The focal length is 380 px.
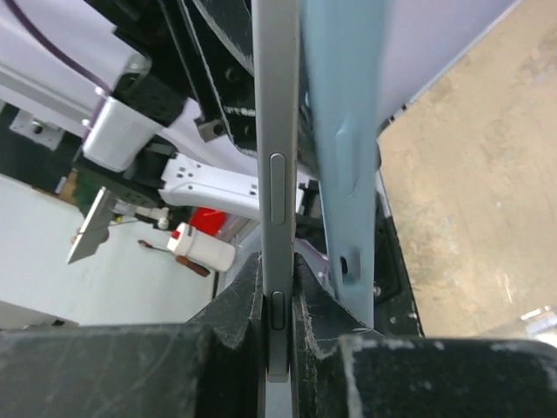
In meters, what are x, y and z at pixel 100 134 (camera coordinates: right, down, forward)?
(-0.193, -0.081, 0.412)

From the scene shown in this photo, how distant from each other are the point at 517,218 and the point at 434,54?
0.373 metres

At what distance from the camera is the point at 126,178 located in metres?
0.497

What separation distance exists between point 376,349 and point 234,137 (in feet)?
0.575

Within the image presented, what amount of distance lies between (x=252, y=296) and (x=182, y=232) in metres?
0.897

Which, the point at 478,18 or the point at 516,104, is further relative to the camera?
the point at 478,18

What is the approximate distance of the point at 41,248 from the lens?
8.328 ft

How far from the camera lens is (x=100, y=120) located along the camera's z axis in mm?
389

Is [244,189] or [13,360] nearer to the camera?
[13,360]

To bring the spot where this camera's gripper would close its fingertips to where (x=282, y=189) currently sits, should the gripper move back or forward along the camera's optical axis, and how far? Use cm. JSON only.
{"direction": "back", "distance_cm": 6.7}

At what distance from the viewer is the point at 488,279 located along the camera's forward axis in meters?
0.408

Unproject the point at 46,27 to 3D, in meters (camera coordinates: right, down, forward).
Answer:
(-0.448, -0.350, 0.730)

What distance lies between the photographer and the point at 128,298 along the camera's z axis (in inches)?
106.25

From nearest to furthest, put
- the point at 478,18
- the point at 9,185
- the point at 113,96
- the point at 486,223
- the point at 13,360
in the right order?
the point at 13,360 < the point at 113,96 < the point at 486,223 < the point at 478,18 < the point at 9,185

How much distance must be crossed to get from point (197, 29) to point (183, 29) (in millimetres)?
17

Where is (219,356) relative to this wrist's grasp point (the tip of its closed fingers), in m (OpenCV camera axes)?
(-0.005, -0.013, -0.110)

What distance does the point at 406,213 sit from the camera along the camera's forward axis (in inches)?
22.10

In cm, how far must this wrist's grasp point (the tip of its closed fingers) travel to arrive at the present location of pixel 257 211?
37.3

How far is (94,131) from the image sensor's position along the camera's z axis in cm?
41.7

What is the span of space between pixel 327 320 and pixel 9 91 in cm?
89.9

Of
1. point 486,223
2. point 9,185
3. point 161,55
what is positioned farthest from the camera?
point 9,185

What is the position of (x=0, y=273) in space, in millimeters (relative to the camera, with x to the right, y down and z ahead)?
(-1708, 399, 2304)

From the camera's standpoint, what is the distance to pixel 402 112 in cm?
67.5

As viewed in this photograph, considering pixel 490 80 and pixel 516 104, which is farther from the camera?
pixel 490 80

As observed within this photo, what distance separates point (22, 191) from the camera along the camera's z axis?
2688 millimetres

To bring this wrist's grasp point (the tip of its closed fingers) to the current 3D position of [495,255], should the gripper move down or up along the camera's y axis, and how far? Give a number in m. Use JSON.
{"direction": "down", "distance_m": 0.024}

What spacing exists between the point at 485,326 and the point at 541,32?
1.276 feet
